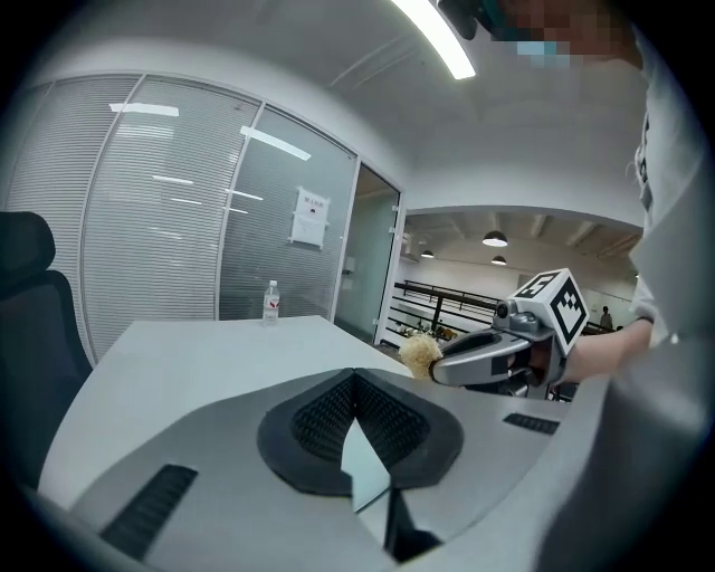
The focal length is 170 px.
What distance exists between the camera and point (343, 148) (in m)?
1.340

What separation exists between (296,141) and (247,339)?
1449 millimetres

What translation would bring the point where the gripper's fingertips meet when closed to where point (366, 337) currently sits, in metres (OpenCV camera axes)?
(0.187, 0.688, 2.237)

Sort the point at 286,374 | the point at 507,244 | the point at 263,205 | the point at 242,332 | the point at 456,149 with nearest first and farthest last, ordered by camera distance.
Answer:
the point at 286,374 < the point at 242,332 < the point at 263,205 < the point at 456,149 < the point at 507,244

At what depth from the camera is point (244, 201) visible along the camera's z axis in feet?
3.079

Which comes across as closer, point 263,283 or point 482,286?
point 263,283

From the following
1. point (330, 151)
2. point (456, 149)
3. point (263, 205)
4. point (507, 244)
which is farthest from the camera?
point (507, 244)

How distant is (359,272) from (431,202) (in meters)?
1.303

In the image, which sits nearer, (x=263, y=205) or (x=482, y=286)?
(x=263, y=205)

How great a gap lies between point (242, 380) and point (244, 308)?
890mm

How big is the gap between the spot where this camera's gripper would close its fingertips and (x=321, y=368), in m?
0.418

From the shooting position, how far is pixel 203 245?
2.698 ft

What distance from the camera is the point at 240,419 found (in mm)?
46

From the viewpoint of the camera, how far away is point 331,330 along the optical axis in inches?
30.87

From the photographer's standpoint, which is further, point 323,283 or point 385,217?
point 385,217

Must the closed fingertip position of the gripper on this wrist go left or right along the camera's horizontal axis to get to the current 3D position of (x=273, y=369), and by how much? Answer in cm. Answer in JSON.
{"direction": "left", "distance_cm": 23.2}

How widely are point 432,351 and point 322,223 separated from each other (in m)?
1.408

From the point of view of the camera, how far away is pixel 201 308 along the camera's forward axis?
0.863 m

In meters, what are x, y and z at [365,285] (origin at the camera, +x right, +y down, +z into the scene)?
(0.169, -0.014, 2.262)

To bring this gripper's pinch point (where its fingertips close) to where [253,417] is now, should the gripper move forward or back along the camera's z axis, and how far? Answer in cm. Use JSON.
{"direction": "back", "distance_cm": 6.0}

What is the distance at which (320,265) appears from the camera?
4.718 feet

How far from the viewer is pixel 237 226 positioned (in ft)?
3.106

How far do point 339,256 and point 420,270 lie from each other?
2810mm

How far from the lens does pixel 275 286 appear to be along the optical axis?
694mm

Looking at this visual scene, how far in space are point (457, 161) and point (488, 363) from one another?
2474 millimetres

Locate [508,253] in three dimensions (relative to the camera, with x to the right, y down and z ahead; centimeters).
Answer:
(305.8, -65.9, 257.9)

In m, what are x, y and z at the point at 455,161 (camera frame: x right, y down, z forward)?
(1.265, -1.557, 1.613)
